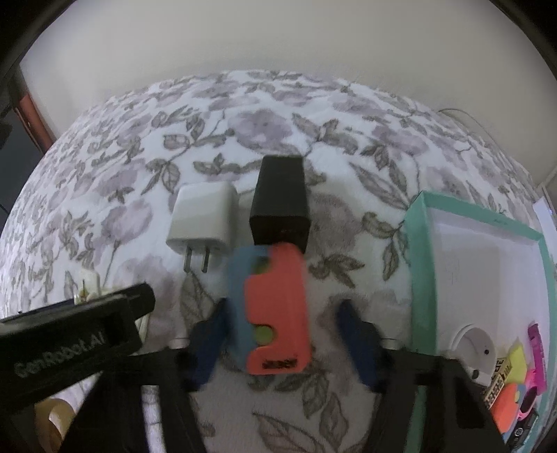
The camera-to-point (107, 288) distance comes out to 4.8 inches.
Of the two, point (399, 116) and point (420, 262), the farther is point (399, 116).
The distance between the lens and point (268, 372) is 3.4 inches.
